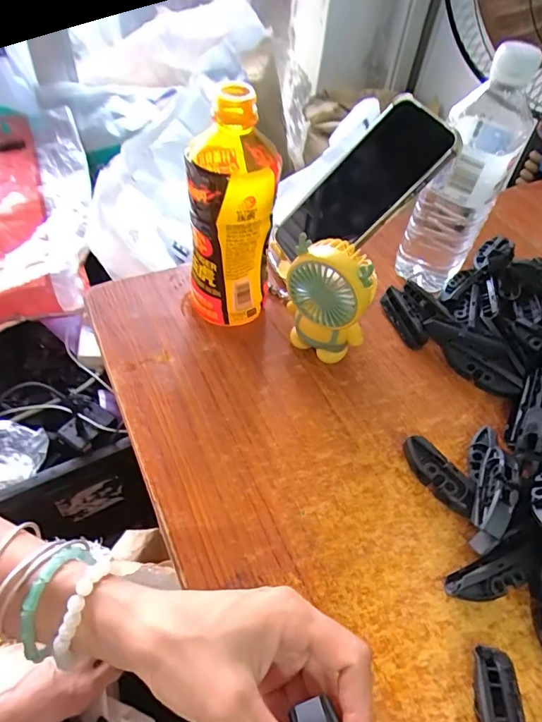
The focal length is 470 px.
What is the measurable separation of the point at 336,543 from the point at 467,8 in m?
0.64

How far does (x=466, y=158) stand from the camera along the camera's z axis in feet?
1.27

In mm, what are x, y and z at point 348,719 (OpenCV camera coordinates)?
(33, 153, 200)

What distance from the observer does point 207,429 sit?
1.197ft

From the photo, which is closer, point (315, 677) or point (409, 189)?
point (315, 677)

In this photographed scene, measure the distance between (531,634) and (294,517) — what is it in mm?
162

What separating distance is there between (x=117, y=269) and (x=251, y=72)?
37.74 inches

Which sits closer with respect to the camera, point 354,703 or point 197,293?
point 354,703

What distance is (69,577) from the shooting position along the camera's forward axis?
0.24m

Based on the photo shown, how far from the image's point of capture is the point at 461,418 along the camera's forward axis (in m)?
0.39

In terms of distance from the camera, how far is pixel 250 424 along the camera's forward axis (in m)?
0.37

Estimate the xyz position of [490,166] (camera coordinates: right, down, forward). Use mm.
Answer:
(182, -161, 387)

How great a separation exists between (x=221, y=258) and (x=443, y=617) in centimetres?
29.6

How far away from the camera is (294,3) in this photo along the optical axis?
1.48m

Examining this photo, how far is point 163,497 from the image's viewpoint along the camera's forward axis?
329 millimetres

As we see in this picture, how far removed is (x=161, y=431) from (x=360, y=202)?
0.26m

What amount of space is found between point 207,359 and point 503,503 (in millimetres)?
251

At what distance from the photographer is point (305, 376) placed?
0.41m

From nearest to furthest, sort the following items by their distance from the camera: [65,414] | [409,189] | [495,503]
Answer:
[495,503] → [409,189] → [65,414]

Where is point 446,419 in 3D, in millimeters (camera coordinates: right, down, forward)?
(146, 49, 390)

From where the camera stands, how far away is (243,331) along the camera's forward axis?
433 mm

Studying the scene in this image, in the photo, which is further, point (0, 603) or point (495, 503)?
point (495, 503)

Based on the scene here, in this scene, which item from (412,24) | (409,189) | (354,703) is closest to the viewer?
(354,703)
